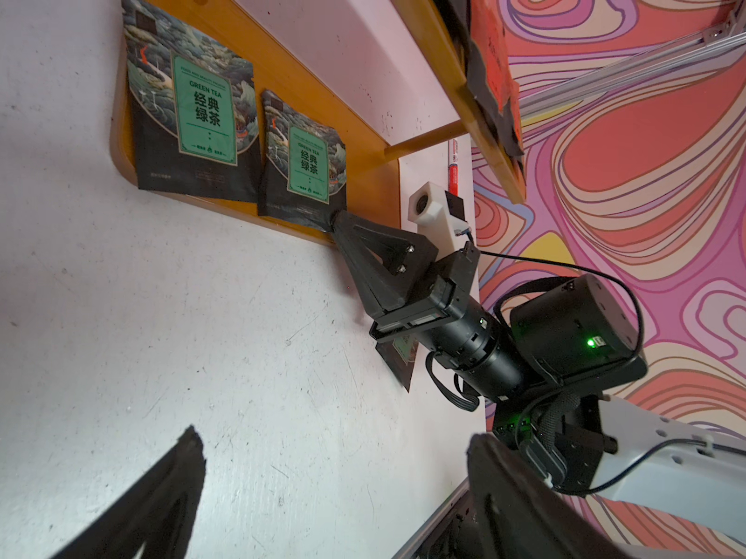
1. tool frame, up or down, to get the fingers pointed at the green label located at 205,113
up
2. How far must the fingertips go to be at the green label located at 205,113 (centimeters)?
17.8 centimeters
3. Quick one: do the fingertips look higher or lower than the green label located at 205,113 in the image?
lower
